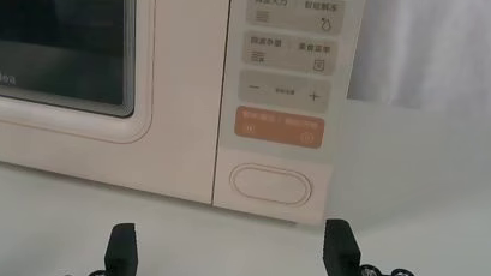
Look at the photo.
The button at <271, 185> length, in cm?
5.8 centimetres
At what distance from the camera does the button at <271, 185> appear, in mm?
334 millimetres
